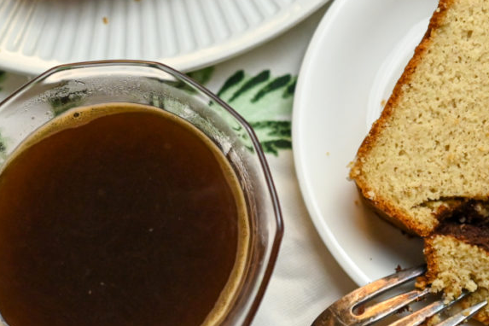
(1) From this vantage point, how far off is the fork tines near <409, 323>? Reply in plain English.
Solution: Around 33.6 centimeters.
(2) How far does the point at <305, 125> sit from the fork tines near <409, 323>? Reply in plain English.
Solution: It comes to 6.7 centimeters.
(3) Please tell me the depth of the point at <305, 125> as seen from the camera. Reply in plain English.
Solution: That's 35.7 centimeters.
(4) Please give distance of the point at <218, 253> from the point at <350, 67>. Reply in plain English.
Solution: It's about 7.8 centimeters.
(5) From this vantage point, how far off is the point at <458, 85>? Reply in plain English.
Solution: I'd estimate 35.8 centimeters.
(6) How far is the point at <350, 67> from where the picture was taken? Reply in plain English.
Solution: Its depth is about 36.7 centimeters.
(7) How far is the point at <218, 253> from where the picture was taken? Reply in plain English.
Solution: That's 32.4 centimeters.
